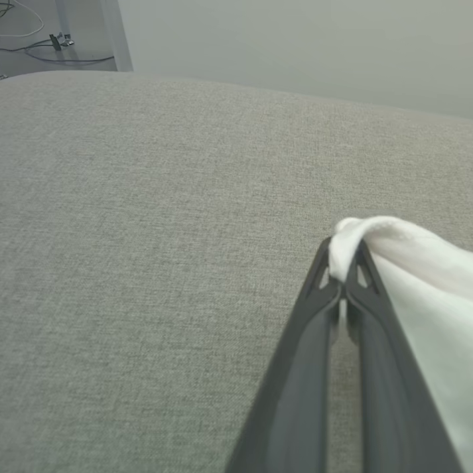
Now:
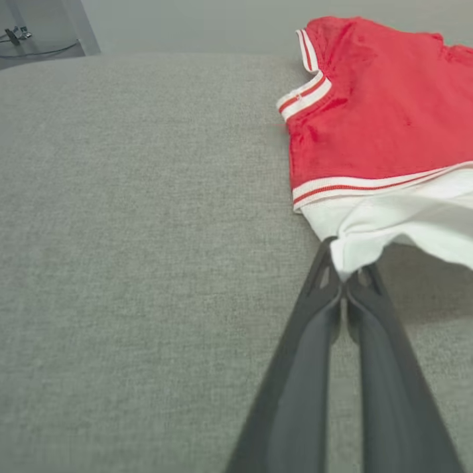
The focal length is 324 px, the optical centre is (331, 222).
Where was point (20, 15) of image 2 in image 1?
[66, 23]
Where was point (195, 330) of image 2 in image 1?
[159, 389]
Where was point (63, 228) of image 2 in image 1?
[43, 248]
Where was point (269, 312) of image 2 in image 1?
[246, 379]
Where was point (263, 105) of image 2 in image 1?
[278, 142]
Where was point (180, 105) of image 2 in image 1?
[194, 132]
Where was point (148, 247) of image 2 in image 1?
[128, 282]
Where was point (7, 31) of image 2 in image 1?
[51, 36]
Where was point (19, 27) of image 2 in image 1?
[63, 34]
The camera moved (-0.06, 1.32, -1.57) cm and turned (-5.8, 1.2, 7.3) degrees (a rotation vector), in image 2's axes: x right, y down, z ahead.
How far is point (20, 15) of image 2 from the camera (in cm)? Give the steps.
Same point in image 1: (66, 23)
Lens distortion: too large to triangulate
Depth by eye ≈ 112.0 cm
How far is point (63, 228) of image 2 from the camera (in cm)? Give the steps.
Same point in image 1: (43, 248)
Lens distortion: too large to triangulate
Depth by eye ≈ 17.8 cm
